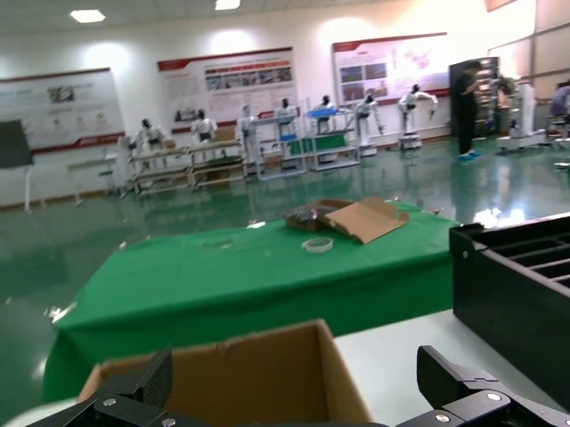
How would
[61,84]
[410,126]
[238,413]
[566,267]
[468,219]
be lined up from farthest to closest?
[410,126] → [61,84] → [468,219] → [566,267] → [238,413]

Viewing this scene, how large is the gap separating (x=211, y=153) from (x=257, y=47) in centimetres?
255.7

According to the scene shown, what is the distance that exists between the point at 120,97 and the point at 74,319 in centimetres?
737.4

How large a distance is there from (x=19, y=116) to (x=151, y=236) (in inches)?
192.38

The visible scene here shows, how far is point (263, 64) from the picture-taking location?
7522 millimetres

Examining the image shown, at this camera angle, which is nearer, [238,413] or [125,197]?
[238,413]

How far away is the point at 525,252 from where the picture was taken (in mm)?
565

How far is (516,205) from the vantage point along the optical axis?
11.166 feet

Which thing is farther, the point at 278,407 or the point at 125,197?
the point at 125,197

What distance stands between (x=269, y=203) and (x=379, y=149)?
4.031 meters

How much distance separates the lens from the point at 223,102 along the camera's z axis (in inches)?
298.19

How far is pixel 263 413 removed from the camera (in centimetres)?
39.7

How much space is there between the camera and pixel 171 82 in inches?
287.15

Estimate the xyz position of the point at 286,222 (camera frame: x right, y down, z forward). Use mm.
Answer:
(14, 42, 1338)

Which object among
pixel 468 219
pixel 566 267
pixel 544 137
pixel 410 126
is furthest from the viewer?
pixel 410 126

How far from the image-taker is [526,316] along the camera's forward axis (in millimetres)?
445

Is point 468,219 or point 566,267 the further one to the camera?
point 468,219

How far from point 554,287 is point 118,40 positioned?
8252 mm

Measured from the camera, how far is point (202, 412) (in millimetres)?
384

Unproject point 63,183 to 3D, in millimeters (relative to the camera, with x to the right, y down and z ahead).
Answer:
(-4489, -578, 7102)

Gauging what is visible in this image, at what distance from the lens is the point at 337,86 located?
784.0cm

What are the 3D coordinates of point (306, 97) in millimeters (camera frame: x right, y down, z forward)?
(539, -2553, 7785)

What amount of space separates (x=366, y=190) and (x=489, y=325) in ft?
14.489
